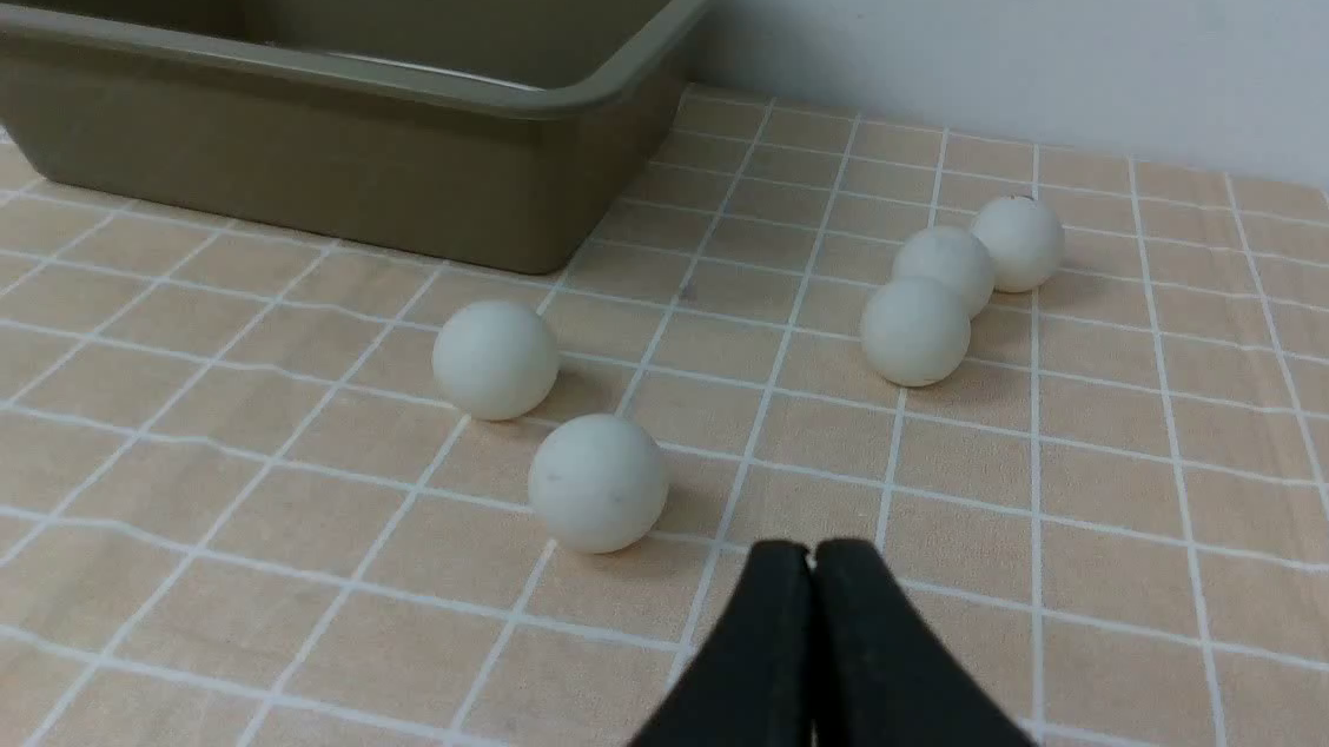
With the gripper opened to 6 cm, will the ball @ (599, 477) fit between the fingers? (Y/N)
Y
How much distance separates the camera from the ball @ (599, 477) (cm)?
About 30.7 cm
